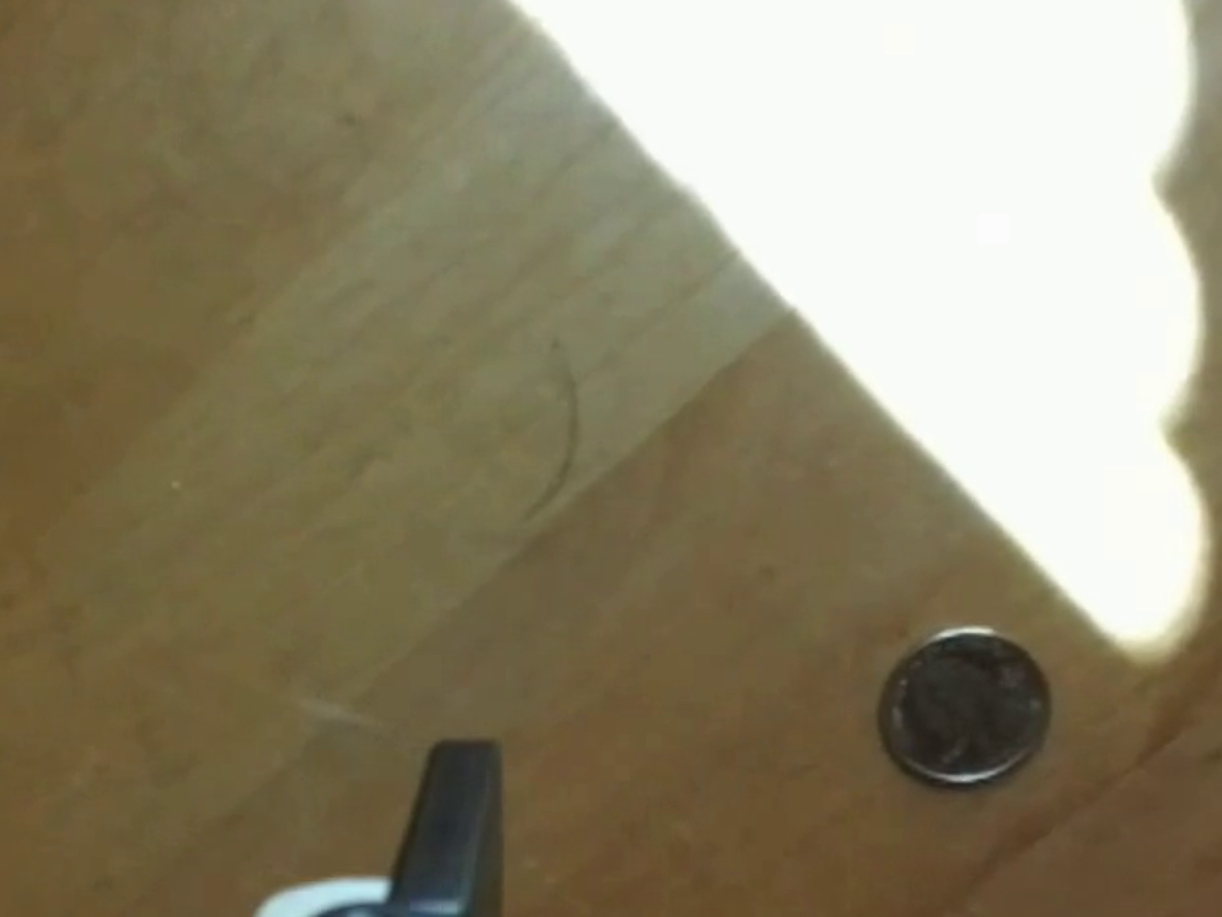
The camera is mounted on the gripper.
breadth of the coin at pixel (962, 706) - 25 mm
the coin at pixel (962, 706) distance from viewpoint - 210 mm
